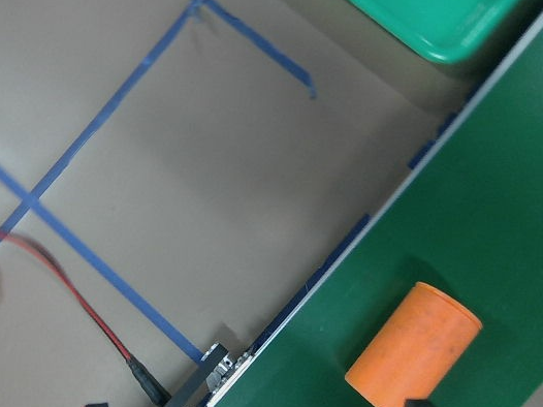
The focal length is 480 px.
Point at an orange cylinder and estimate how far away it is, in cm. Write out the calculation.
Location: (429, 331)
Edges: (372, 403), (453, 300)
Size in the image = √((453 − 372)² + (403 − 300)²) = 131 px
Actual size ≈ 8.2 cm
Depth = focal length × actual size / size in the image = 480 × 8.2 / 131 = 30.0 cm
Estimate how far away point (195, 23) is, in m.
0.43
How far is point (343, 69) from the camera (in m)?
0.41
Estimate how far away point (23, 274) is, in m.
0.43
